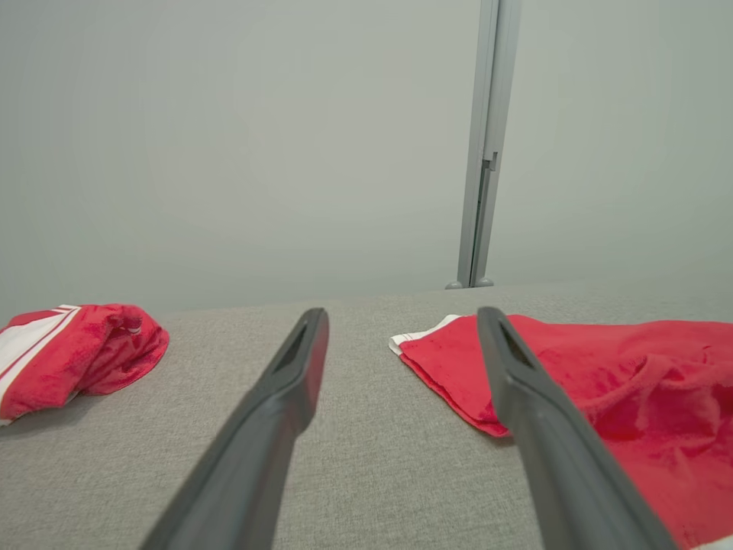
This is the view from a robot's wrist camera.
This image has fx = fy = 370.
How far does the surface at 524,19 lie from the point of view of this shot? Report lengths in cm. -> about 60.0 cm
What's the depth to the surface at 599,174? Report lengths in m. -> about 0.707 m
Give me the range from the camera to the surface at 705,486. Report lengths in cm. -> about 18.0 cm
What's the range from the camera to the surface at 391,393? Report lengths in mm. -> about 286 mm
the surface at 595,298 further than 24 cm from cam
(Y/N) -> Y
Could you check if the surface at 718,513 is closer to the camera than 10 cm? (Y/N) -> N
